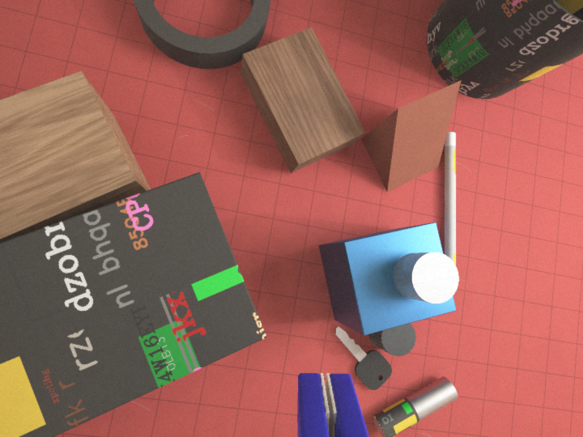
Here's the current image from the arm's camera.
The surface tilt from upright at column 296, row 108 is 90 degrees.
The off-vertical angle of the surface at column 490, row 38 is 2 degrees.
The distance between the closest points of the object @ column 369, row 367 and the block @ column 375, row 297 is 0.2 inches.
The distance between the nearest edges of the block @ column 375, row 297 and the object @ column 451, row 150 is 1.4 inches.
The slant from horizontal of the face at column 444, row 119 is 54 degrees.
